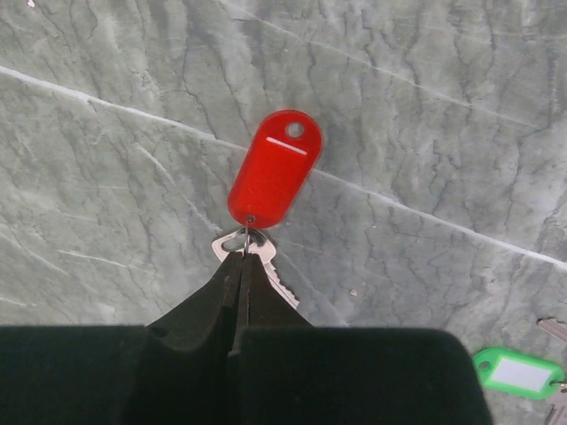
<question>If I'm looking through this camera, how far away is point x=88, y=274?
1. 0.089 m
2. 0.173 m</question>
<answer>2.</answer>
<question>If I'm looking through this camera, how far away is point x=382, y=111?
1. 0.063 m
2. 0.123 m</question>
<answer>2.</answer>
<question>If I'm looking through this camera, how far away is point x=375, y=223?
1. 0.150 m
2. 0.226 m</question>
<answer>1.</answer>
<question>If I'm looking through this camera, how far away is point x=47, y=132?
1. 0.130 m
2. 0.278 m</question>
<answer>1.</answer>
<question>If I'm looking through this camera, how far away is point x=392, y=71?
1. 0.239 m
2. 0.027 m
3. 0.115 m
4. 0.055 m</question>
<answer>3.</answer>
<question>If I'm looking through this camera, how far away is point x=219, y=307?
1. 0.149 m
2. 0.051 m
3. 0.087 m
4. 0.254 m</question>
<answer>3.</answer>
